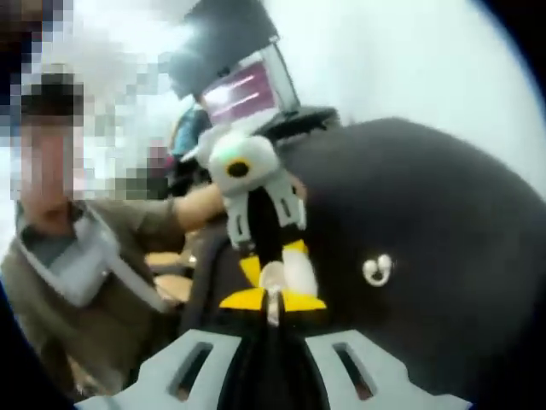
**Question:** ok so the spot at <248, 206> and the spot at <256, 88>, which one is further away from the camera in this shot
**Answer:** The spot at <256, 88>

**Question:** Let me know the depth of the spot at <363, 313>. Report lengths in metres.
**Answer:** 0.124m

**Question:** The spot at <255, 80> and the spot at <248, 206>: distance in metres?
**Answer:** 0.625m

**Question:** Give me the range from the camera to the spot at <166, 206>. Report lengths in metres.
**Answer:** 0.356m

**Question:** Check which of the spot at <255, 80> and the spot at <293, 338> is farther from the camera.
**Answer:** The spot at <255, 80>

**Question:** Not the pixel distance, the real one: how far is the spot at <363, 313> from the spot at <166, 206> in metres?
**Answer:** 0.405m

